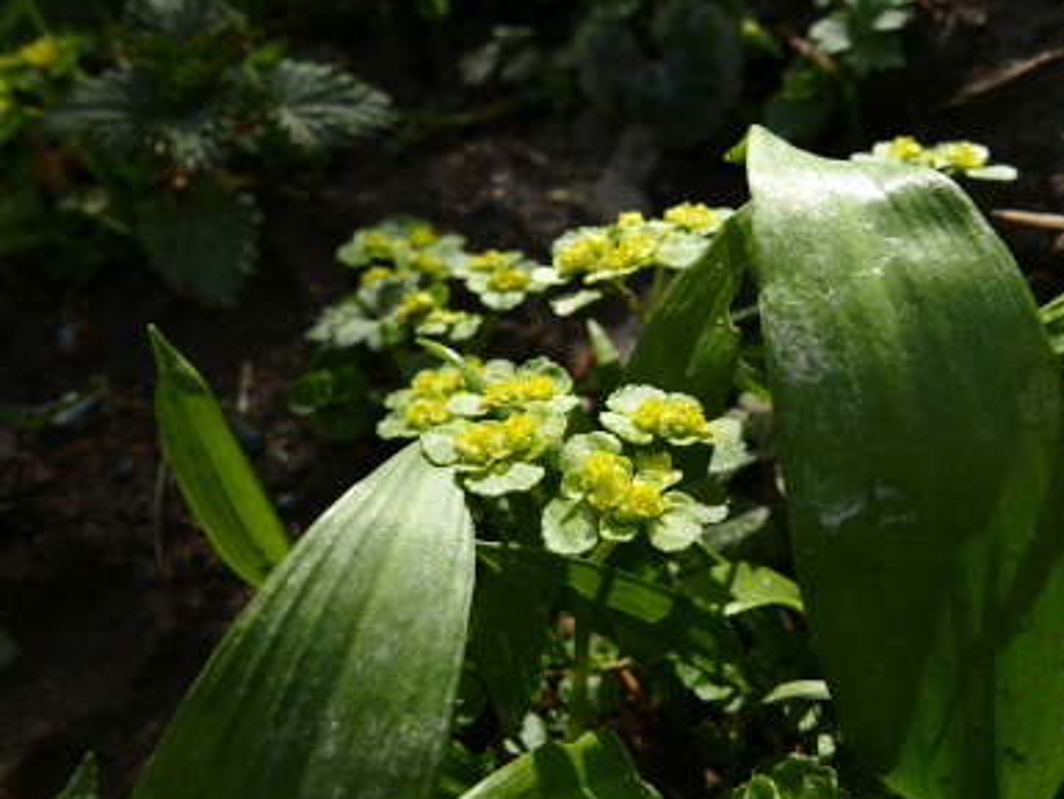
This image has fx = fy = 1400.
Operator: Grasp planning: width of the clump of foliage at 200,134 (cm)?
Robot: 6.6 centimetres.
